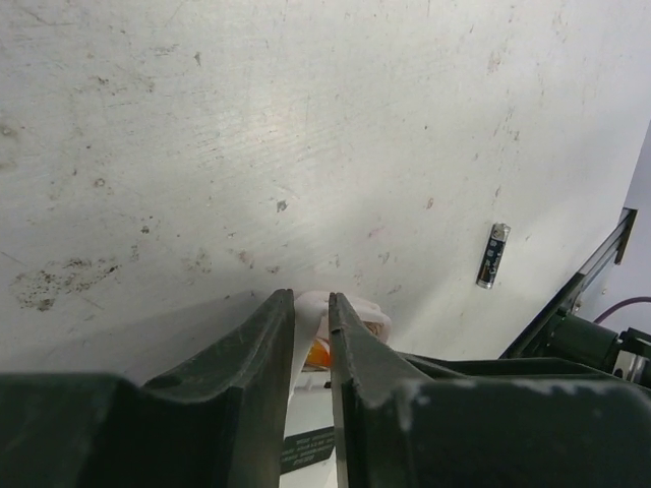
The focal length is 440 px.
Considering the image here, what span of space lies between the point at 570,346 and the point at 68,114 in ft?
1.577

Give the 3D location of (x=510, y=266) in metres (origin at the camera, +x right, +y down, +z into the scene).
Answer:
(0.138, 0.017, 0.328)

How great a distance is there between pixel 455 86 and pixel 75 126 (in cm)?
15.6

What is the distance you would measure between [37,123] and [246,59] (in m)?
0.053

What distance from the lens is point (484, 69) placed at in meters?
0.208

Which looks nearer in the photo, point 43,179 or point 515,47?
point 43,179

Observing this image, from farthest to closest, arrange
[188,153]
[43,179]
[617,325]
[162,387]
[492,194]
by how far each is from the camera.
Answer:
[617,325], [492,194], [188,153], [43,179], [162,387]

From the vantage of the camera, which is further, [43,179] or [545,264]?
[545,264]

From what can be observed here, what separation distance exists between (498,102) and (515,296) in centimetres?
19.2

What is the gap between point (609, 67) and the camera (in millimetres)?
347

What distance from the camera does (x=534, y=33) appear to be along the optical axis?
0.234m

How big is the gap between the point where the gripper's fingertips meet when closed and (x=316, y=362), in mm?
34

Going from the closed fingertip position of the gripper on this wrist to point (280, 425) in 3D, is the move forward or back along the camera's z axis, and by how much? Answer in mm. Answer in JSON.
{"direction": "back", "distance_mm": 33}

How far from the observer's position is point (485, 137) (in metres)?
0.232

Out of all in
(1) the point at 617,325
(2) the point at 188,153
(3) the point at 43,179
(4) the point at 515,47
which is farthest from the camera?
(1) the point at 617,325

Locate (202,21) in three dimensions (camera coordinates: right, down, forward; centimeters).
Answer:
(-2.9, -5.3, 10.6)

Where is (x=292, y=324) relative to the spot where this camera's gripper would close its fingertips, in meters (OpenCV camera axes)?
(-0.006, 0.008, -0.001)

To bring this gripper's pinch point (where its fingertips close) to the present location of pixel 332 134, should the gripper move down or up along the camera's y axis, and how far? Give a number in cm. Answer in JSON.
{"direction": "up", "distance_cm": 5.6}

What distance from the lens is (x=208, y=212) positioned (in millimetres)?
124

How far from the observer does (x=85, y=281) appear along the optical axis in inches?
4.15

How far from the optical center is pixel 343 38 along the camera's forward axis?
0.456ft

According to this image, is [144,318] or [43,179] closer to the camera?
[43,179]

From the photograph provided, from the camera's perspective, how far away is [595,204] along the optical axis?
46.4 centimetres

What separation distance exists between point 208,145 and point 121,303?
0.047 meters

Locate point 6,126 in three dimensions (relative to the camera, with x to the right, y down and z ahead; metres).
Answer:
(-0.062, -0.023, 0.085)

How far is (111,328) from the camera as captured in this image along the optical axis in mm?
114

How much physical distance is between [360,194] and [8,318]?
118 mm
